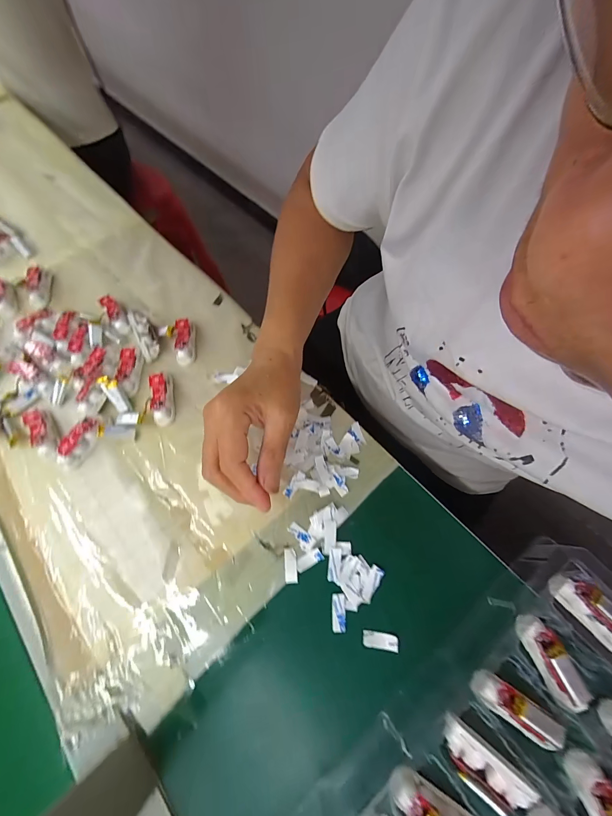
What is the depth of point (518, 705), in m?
0.225
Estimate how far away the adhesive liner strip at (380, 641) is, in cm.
26.5
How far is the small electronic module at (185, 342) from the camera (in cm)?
38.7
